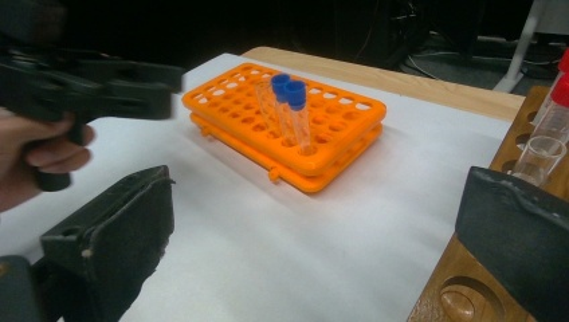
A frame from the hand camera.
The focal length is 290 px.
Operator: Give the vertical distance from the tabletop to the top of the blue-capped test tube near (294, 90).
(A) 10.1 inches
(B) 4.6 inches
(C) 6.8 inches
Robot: B
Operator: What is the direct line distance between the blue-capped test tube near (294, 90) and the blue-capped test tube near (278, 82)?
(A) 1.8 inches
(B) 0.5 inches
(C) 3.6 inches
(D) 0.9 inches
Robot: D
